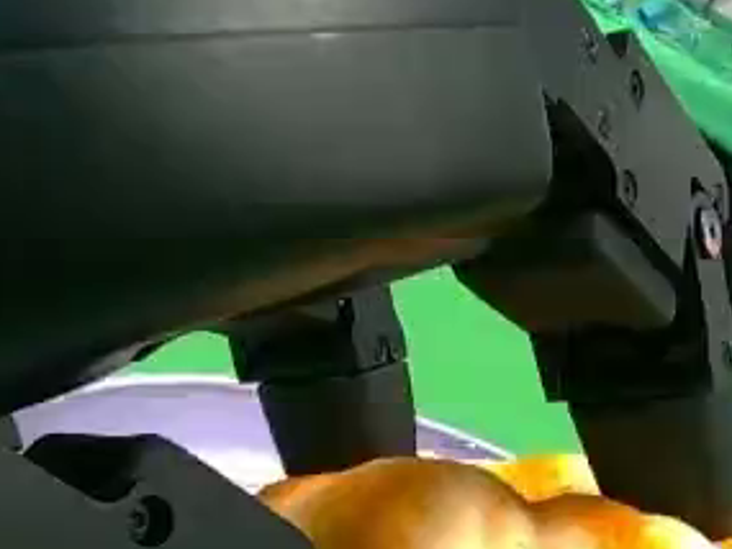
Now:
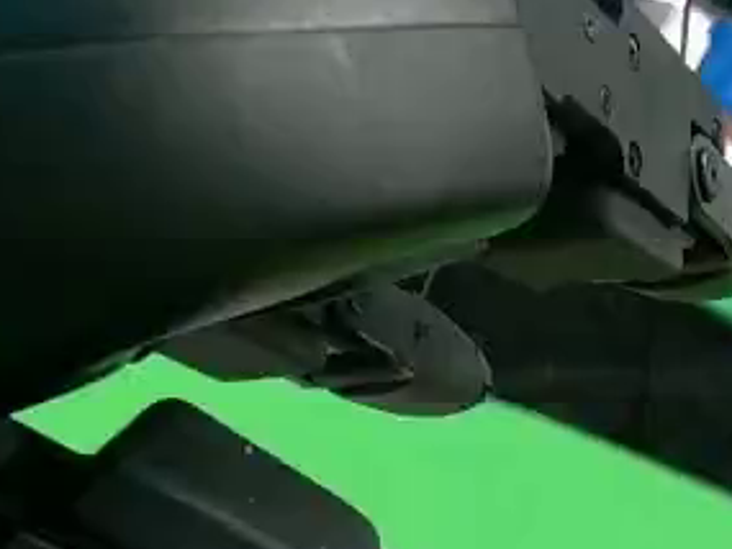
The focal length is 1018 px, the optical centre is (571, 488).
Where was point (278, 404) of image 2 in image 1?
hidden
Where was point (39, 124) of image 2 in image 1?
on the gripper
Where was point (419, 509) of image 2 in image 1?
[496, 390]
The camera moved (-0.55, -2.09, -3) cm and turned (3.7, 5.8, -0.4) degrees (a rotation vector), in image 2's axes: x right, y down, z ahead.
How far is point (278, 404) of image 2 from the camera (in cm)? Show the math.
Match in image 1: hidden, so can't triangulate
Depth ≈ 42.4 cm
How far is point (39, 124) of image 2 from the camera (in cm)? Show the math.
Match in image 1: it moves with the camera, so can't triangulate
Depth ≈ 5.5 cm
